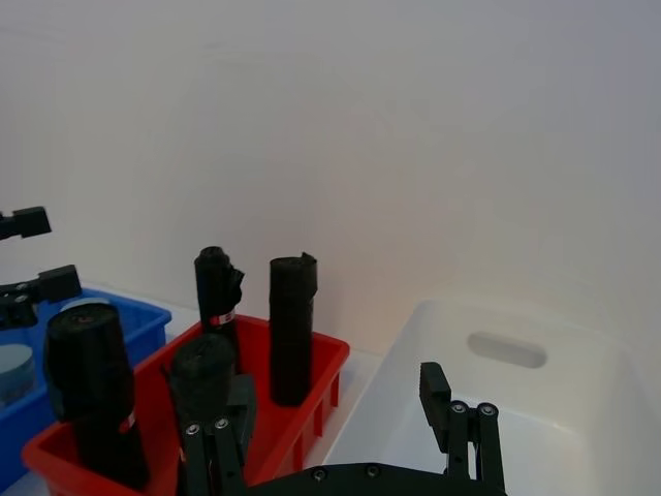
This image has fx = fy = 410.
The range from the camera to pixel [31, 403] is 34.0 cm.
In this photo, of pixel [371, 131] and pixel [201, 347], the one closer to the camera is pixel [201, 347].
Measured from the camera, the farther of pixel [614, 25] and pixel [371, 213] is pixel [371, 213].
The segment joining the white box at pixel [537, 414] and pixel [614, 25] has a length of 38.4 cm.
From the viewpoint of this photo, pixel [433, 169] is 44.9 cm away.
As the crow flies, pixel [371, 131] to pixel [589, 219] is 24.4 cm.
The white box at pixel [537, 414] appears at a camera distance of 43.3 cm.
